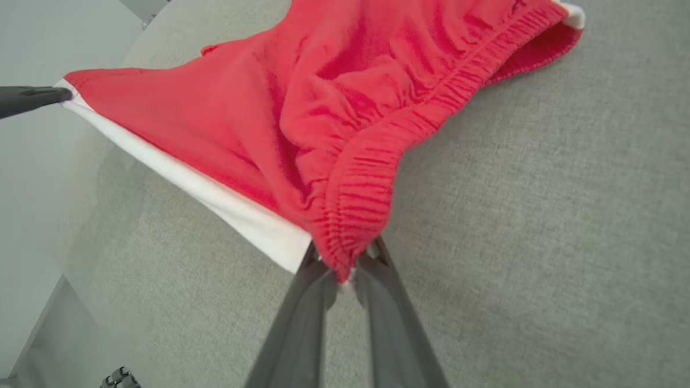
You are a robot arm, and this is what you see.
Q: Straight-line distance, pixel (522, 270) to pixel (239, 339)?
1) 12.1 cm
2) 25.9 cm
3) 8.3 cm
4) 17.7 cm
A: 4
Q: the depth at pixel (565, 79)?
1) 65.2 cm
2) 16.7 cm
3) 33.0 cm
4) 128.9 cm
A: 2
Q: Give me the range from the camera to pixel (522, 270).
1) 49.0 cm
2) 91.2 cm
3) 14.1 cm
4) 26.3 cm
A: 3
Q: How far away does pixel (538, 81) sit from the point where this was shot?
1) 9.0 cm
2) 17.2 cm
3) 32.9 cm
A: 2
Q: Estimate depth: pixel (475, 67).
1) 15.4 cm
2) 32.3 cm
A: 1
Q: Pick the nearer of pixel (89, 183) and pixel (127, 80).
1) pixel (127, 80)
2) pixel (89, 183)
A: 1
